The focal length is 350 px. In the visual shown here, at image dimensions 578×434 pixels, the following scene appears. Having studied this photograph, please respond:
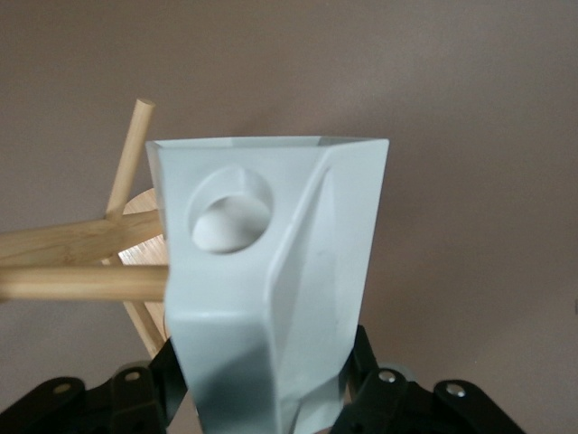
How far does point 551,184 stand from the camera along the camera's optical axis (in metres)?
0.410

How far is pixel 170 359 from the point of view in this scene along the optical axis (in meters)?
0.126

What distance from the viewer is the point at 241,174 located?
0.098 meters

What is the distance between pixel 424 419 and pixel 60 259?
0.476 ft

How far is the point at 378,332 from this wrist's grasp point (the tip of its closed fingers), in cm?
26.2

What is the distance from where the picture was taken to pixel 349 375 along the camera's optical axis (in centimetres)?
14.2

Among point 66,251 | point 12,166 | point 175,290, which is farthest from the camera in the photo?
point 12,166

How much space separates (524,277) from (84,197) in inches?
19.49

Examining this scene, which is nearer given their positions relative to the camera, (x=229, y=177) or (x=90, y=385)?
(x=229, y=177)

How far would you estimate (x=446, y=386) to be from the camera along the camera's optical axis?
0.107 m

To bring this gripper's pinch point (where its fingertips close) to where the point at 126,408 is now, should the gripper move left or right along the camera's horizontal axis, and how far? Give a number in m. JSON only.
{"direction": "left", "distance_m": 0.034}

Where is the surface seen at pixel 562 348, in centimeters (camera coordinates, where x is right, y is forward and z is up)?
(33.2, 42.6, -15.7)

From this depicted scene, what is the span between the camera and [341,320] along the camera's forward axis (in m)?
0.125

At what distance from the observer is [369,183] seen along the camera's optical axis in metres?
0.117

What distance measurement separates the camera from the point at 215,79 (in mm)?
353

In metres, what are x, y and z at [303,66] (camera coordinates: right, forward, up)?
(0.013, 0.364, 0.161)

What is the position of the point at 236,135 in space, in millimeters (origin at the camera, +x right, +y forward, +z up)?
(-57, 359, 88)

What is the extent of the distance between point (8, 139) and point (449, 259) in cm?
47.2

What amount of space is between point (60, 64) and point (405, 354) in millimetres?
470

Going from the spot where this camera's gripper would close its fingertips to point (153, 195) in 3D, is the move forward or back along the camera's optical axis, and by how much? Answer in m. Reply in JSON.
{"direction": "forward", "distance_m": 0.179}

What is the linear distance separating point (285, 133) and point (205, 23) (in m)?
0.135

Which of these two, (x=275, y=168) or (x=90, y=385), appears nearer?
(x=275, y=168)

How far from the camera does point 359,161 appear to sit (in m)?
0.110

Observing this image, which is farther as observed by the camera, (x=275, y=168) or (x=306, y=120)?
(x=306, y=120)

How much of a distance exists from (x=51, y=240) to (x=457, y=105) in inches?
15.74

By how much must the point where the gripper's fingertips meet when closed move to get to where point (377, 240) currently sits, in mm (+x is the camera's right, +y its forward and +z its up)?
(105, 222, 41)

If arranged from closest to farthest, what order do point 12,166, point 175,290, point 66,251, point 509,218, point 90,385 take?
point 175,290 → point 66,251 → point 12,166 → point 90,385 → point 509,218
